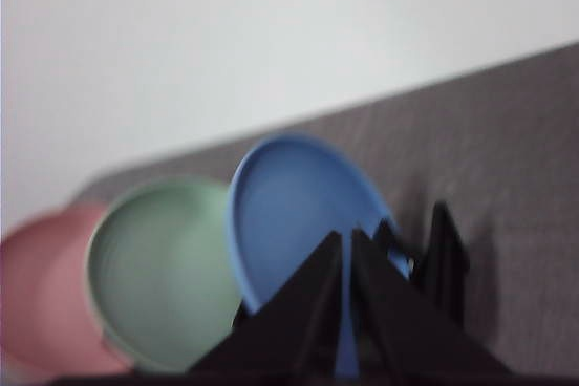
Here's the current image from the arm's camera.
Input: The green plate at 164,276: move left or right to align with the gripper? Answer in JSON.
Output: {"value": "right"}
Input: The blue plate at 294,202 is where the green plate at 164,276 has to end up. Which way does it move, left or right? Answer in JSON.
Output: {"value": "right"}
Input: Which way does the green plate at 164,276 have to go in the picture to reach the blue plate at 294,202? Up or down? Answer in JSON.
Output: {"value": "up"}
